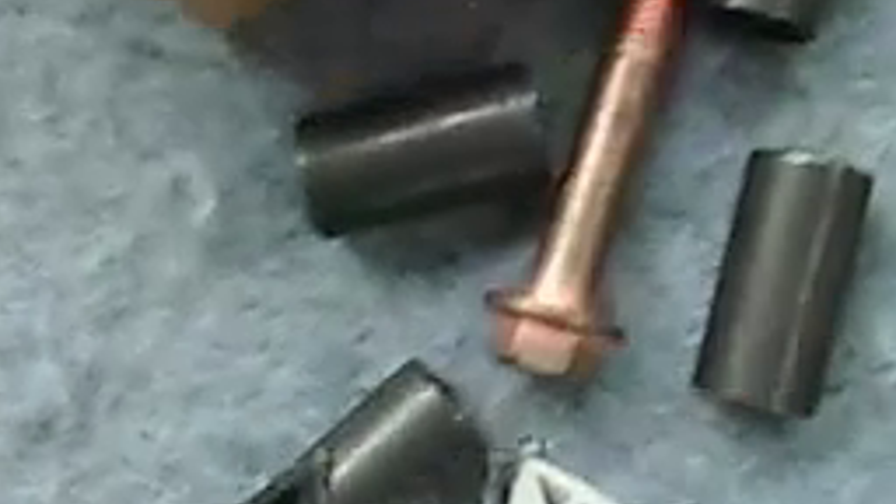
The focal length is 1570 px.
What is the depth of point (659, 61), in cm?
22.2
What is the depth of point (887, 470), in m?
0.23
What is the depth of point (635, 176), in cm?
22.9
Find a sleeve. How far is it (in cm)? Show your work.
Pixel: (425, 148)
Edge pixels: (300, 174), (544, 126)
Size in the image = √((544 − 300)² + (174 − 126)²) = 249 px
Actual size ≈ 3.4 cm
Depth = focal length × actual size ÷ size in the image = 1570 × 3.4 ÷ 249 = 21.4 cm
